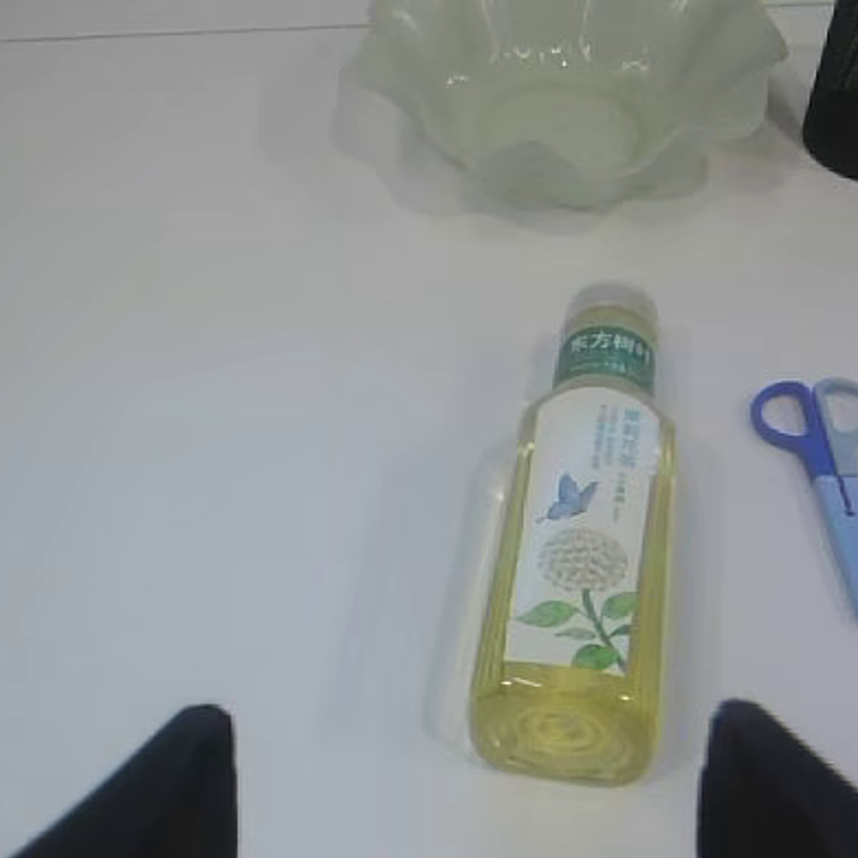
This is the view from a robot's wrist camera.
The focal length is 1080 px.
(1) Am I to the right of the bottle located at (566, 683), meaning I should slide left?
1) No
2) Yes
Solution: 1
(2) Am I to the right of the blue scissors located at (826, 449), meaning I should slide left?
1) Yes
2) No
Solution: 2
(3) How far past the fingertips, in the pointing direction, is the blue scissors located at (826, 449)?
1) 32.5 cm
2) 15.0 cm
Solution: 1
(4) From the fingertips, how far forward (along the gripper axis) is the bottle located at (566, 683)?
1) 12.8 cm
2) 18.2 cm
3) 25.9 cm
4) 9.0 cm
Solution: 2
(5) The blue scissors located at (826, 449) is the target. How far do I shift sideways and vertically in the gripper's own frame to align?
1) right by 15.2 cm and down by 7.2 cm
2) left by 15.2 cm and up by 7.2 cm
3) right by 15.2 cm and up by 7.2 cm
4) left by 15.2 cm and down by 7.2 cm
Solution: 1
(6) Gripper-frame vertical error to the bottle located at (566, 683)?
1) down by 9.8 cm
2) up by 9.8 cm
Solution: 1
